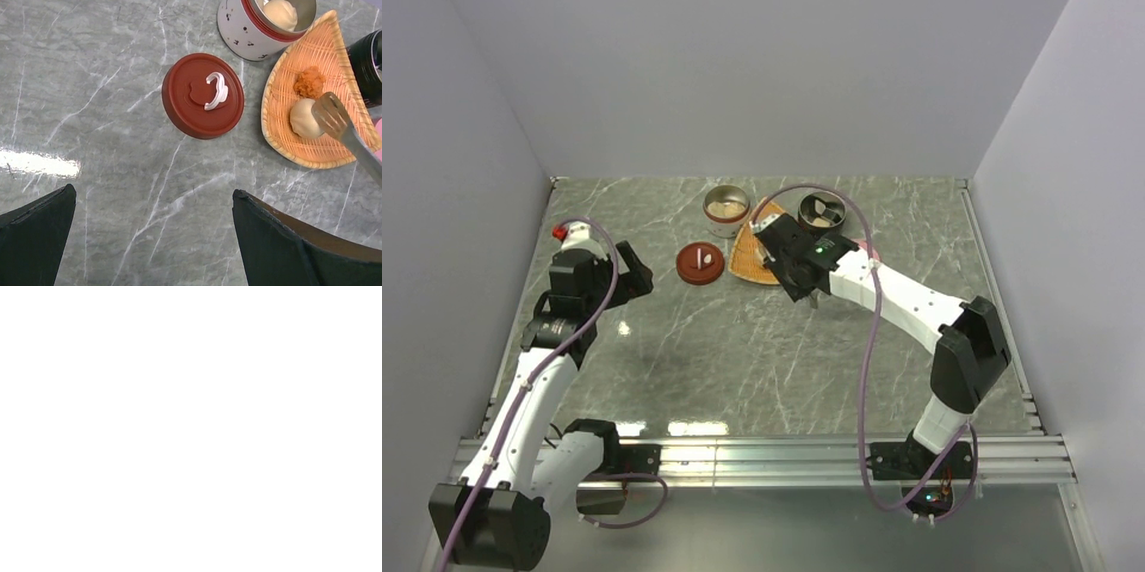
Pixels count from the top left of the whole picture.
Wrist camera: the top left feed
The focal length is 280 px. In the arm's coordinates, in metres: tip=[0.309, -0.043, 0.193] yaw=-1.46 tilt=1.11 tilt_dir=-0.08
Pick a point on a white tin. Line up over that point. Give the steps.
White tin: pixel (249, 32)
Spot straight below the gripper: (102, 204)
Offset right in the picture ≈ 0.168 m
Offset up in the picture ≈ 0.225 m
Picture right, in the arm's axes = (cos(yaw), sin(yaw)) = (cos(-1.46), sin(-1.46)) = (0.111, -0.994)
Picture up, in the arm's axes = (-sin(yaw), cos(yaw)) = (0.994, 0.111)
Move = offset right * picture right + offset up * picture up = 0.168 * (0.111, -0.994) + 0.225 * (0.994, 0.111) = (0.242, -0.142) m
New position = tip + move = (0.309, -0.043) + (0.242, -0.142) = (0.551, -0.185) m
Length of the move = sqrt(0.242^2 + (-0.142)^2) = 0.281 m
Lined up to begin with (within 0.02 m)? 0.281 >= 0.02, so no
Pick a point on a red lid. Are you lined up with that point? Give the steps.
Red lid: pixel (203, 95)
Spot straight below the gripper: (102, 204)
Offset right in the picture ≈ 0.119 m
Offset up in the picture ≈ 0.143 m
Picture right, in the arm's axes = (cos(yaw), sin(yaw)) = (cos(-1.46), sin(-1.46)) = (0.111, -0.994)
Picture up, in the arm's axes = (-sin(yaw), cos(yaw)) = (0.994, 0.111)
Move = offset right * picture right + offset up * picture up = 0.119 * (0.111, -0.994) + 0.143 * (0.994, 0.111) = (0.155, -0.102) m
New position = tip + move = (0.309, -0.043) + (0.155, -0.102) = (0.464, -0.145) m
Length of the move = sqrt(0.155^2 + (-0.102)^2) = 0.186 m
Lined up (within 0.02 m)? 0.186 >= 0.02, so no
